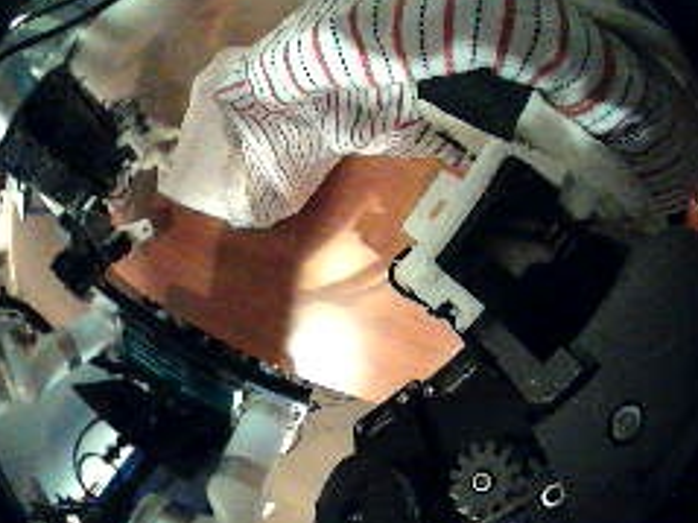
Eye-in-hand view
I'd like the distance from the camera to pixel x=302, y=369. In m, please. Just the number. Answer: 0.287
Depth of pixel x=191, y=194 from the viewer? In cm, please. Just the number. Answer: 22.7
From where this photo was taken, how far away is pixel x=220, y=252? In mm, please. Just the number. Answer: 254
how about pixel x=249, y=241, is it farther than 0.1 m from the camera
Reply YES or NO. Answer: YES
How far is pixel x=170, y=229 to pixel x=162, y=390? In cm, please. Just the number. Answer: 43.5
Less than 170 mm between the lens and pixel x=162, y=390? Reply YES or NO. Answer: NO
